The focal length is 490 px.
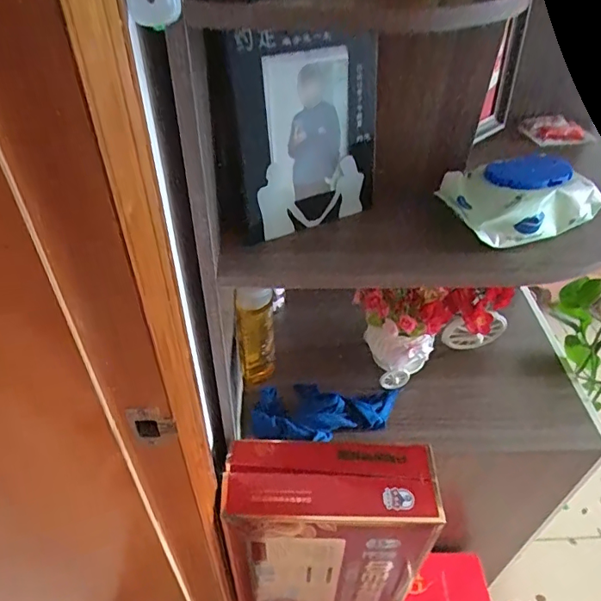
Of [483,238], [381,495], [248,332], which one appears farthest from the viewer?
[248,332]

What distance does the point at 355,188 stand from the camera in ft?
1.92

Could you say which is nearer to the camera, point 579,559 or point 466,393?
point 466,393

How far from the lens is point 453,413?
82.3cm

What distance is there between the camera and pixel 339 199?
1.902 feet

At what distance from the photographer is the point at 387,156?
57.9 cm

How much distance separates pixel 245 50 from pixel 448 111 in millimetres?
242

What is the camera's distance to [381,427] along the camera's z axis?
2.552 feet

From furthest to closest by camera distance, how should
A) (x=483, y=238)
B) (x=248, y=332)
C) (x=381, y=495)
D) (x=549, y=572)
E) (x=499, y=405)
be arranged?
(x=549, y=572), (x=499, y=405), (x=248, y=332), (x=381, y=495), (x=483, y=238)

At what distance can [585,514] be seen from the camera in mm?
1364

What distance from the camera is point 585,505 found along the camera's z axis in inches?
54.32

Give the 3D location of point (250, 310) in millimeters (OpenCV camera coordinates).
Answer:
(-72, 14, 722)

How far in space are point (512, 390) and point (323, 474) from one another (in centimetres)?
41.4

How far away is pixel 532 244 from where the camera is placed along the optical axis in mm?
565

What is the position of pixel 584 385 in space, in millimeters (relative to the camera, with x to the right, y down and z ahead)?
(511, 153, 891)

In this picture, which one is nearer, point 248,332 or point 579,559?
point 248,332

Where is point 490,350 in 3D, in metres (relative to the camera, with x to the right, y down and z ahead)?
(0.357, 0.093, 0.931)

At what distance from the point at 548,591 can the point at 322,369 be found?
2.888 feet

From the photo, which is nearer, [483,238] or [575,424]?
[483,238]

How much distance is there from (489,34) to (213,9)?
0.974 ft

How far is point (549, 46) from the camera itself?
28.43 inches

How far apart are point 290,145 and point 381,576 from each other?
641mm

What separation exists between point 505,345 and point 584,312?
0.478 ft
